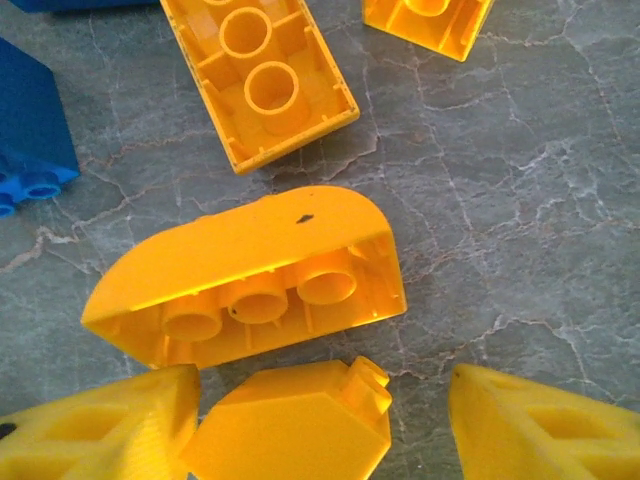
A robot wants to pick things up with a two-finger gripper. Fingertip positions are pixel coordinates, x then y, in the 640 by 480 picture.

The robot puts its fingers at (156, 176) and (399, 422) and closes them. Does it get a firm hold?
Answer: No

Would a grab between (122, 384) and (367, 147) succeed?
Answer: Yes

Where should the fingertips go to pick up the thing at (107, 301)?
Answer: [[116, 351], [434, 224]]

